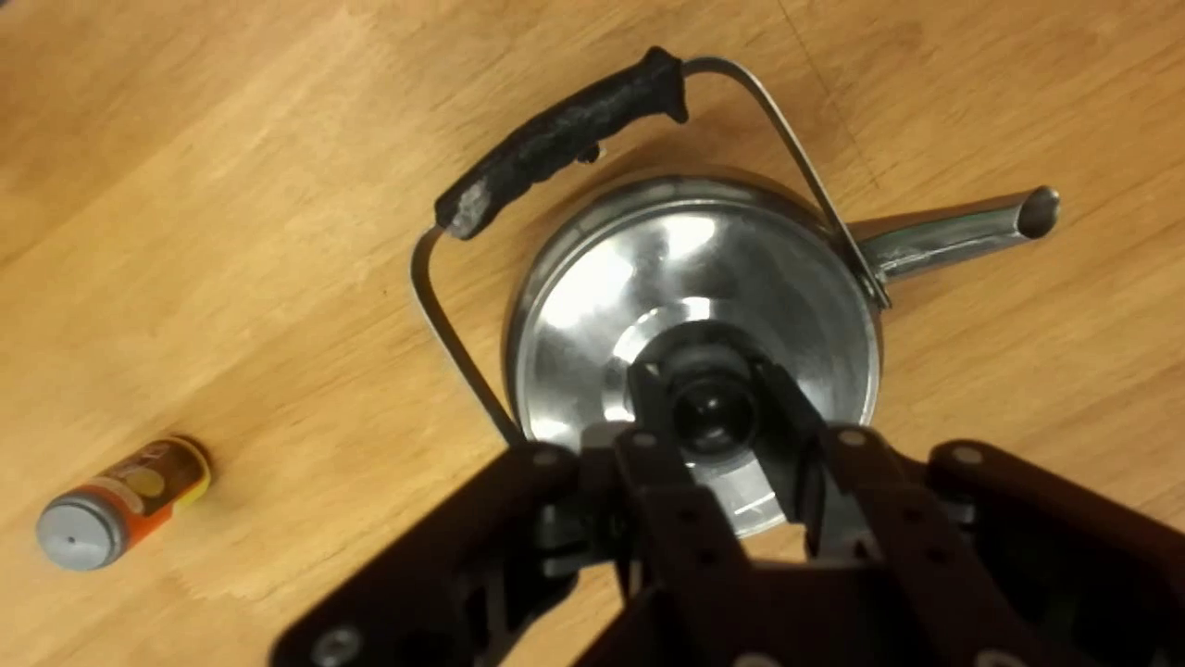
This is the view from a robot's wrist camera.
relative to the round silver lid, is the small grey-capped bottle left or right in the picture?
left
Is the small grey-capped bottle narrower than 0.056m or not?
yes
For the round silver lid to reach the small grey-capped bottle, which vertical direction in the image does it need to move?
down
